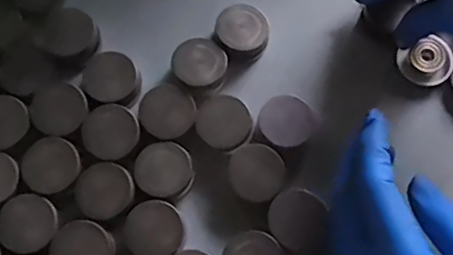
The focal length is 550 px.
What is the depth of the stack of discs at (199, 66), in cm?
33.4
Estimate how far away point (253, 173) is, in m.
0.311
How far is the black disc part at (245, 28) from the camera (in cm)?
34.3
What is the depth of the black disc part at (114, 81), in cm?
33.0
